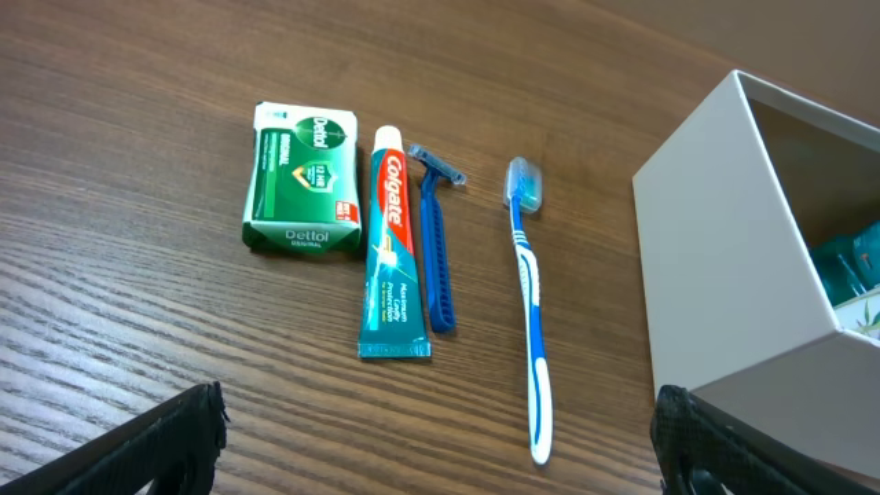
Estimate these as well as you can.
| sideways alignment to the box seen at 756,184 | 0.155 m to the right |
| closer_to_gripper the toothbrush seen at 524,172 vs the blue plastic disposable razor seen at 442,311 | the blue plastic disposable razor |
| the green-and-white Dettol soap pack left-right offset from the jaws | 0.068 m to the left |
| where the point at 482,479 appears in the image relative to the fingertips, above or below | below |
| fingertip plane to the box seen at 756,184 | 0.138 m |
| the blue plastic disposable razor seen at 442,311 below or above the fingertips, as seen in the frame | above |
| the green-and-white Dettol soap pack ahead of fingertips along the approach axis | 0.131 m |
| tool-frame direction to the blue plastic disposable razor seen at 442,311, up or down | down |
